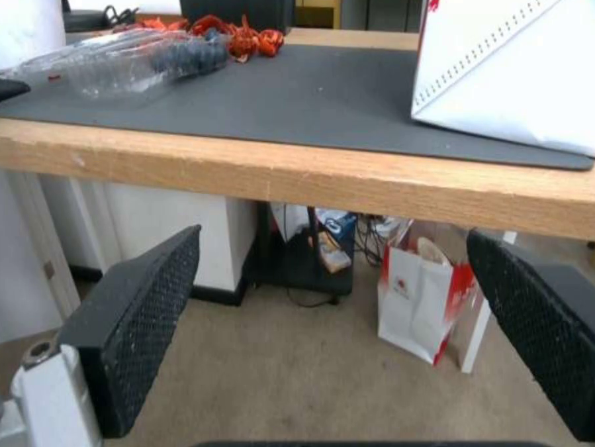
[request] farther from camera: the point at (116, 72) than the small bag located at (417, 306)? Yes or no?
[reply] no
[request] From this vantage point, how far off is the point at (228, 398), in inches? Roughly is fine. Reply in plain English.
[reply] Measured from the camera, the point at (228, 398) is 39 inches away.
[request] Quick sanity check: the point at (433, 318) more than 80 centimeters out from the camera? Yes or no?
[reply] yes
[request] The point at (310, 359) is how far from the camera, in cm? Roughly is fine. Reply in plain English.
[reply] From the viewpoint of this photo, the point at (310, 359) is 108 centimeters away.
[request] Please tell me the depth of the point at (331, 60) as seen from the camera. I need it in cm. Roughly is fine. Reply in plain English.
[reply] From where the picture was taken, the point at (331, 60) is about 49 centimeters away.
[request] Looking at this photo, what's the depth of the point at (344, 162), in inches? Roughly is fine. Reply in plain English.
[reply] Measured from the camera, the point at (344, 162) is 9 inches away.
